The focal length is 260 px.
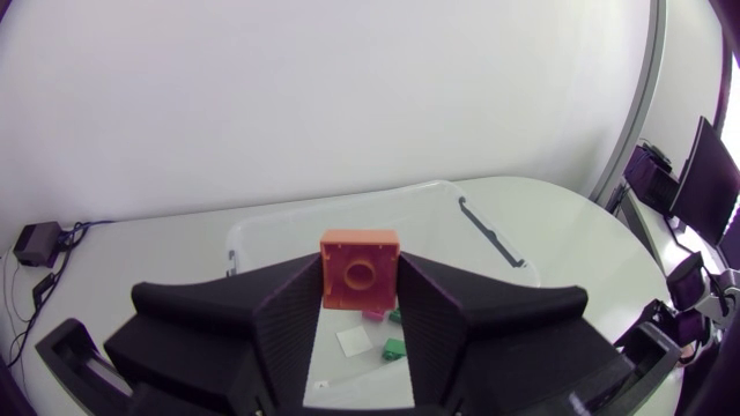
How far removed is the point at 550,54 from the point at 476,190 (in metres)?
0.453

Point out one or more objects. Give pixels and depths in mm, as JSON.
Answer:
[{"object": "orange brick", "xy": [360, 269], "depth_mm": 101}]

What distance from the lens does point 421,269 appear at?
75 mm

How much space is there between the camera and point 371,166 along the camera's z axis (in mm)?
577

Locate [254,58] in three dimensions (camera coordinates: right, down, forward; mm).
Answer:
(-170, -213, 367)

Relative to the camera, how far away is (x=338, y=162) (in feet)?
1.787

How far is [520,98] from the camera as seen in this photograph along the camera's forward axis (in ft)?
1.895

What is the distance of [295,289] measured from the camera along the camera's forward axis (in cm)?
6.6

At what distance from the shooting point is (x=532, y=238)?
500 millimetres

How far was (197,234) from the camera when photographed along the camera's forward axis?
44.8cm

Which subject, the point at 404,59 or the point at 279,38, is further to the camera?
the point at 404,59

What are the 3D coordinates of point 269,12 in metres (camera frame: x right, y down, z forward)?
(-0.140, -0.277, 0.327)

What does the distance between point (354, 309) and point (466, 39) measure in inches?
21.27

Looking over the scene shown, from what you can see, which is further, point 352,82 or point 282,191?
point 282,191

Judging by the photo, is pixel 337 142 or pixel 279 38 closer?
pixel 279 38

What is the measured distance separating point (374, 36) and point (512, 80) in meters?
0.382

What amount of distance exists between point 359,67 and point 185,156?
0.369 metres

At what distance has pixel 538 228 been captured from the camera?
529 mm
